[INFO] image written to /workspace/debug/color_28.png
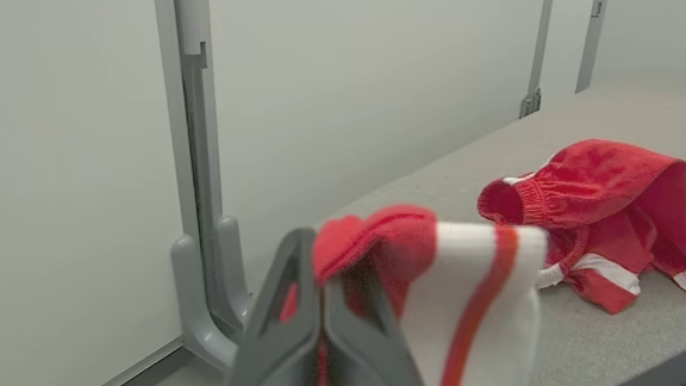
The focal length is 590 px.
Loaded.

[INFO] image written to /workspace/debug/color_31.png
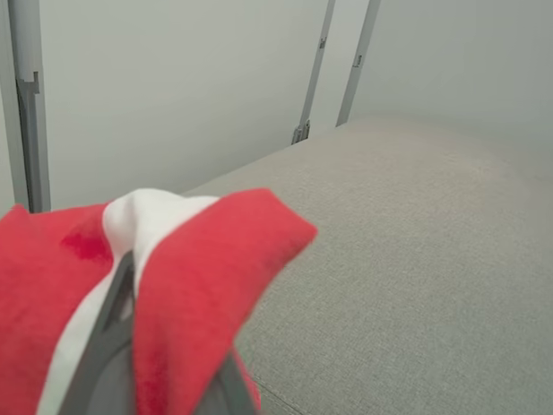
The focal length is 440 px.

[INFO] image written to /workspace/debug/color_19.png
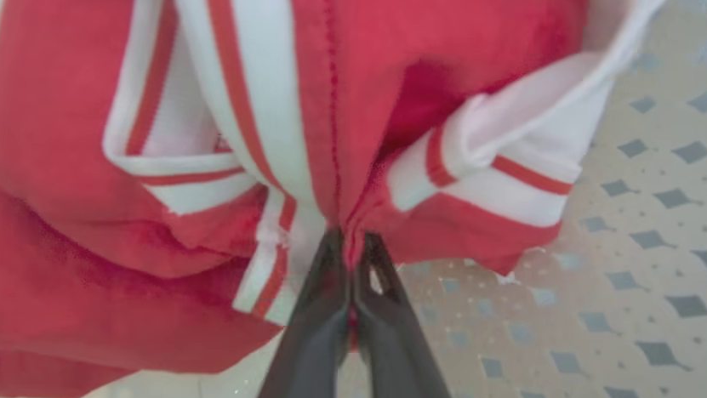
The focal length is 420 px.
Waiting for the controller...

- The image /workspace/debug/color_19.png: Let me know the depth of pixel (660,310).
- Approximately 0.08 m.
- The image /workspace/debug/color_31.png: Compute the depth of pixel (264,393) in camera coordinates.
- Roughly 0.39 m.
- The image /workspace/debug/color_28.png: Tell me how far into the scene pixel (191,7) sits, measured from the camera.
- The depth is 0.72 m.
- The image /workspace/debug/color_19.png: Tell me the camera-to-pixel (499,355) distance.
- 0.11 m.
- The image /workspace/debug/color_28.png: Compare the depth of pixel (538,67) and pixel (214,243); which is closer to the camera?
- It looks like pixel (214,243) is nearer.
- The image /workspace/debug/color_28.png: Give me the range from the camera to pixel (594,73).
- 1.52 m, roughly.
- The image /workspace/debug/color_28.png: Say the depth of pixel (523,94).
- Roughly 1.59 m.
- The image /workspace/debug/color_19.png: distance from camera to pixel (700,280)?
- Looks like 0.08 m.
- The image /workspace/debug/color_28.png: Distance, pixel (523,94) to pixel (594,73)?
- That's roughly 0.18 m.
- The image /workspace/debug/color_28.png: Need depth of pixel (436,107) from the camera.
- 1.26 m from the camera.
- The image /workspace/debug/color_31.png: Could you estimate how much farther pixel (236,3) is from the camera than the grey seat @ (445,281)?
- Pixel (236,3) is farther by 0.48 m.
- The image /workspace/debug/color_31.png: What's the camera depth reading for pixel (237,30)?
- That's 1.08 m.
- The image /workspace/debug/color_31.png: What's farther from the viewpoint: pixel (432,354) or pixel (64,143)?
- Pixel (64,143) is the more distant one.
